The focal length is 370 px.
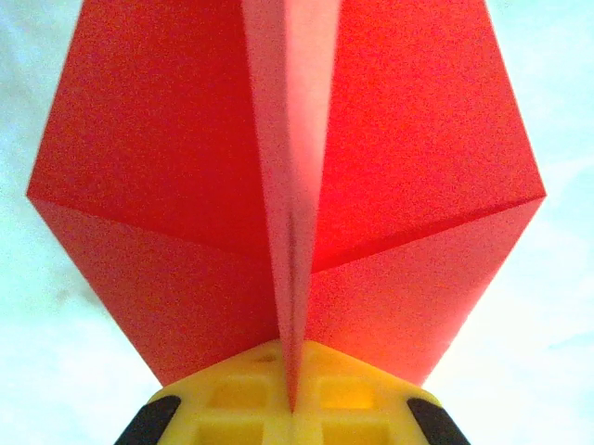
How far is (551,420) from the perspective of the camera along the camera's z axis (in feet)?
0.460

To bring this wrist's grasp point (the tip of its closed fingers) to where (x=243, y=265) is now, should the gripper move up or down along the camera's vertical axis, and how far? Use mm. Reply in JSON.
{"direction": "up", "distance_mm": 26}

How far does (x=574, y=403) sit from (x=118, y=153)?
18.1 cm

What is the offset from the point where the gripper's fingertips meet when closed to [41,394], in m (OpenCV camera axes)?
(-0.080, 0.019, 0.021)

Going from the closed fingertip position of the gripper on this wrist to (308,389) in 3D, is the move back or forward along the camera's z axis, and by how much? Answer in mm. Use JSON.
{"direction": "back", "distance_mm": 28}

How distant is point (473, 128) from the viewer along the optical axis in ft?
0.261

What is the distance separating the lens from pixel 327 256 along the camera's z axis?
0.244ft

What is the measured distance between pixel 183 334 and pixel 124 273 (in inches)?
0.83

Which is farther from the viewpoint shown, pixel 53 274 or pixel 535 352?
pixel 535 352

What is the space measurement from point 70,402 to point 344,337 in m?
0.094

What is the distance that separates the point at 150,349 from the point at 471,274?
0.085 m

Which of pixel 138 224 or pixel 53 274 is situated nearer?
pixel 138 224

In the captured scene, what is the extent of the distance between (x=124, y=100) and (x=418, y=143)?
65 mm

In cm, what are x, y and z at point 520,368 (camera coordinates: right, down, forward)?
(8.5, 5.3, 13.3)

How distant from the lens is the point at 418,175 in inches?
3.13

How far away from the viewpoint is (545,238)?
0.402 ft

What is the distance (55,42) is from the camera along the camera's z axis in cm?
9.4

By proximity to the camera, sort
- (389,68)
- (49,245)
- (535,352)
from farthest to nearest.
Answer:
1. (535,352)
2. (49,245)
3. (389,68)

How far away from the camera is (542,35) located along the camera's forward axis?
0.107m

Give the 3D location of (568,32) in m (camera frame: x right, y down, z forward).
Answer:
(0.083, -0.058, 0.108)

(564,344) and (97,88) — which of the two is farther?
(564,344)

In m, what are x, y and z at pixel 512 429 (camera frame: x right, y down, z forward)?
(0.086, 0.079, 0.139)

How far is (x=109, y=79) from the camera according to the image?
0.262 ft

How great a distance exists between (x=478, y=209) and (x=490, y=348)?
2.95 inches

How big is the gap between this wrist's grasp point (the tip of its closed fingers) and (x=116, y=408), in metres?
0.068

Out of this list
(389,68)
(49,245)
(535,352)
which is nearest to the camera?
(389,68)

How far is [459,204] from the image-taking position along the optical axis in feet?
0.264
